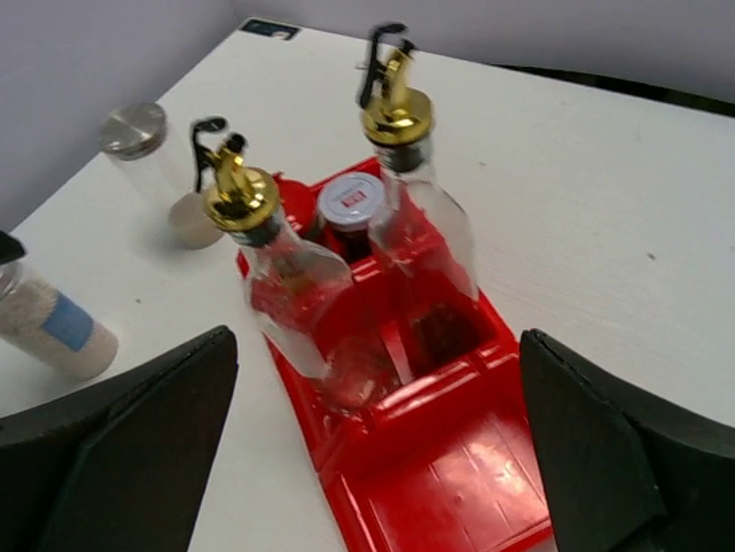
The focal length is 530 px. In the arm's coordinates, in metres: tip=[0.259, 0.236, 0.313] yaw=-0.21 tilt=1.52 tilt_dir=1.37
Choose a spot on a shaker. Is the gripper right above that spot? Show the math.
Shaker: pixel (48, 322)
Spot straight below the gripper: (462, 540)
Error right in the image ~ -0.344 m
Error up in the image ~ 0.167 m
Image right, in the arm's axes = (cos(yaw), sin(yaw)) = (cos(-0.21), sin(-0.21)) = (0.978, -0.208)
Image up, in the arm's axes = (-sin(yaw), cos(yaw)) = (0.208, 0.978)
Move = error right * image right + error up * image up = -0.344 * (0.978, -0.208) + 0.167 * (0.208, 0.978) = (-0.302, 0.235) m
Target = tip + move = (0.259, 0.236) + (-0.302, 0.235) = (-0.043, 0.471) m
Distance to move = sqrt((-0.302)**2 + 0.235**2) = 0.383 m
Lined up (within 0.02 m)? 0.383 >= 0.02, so no
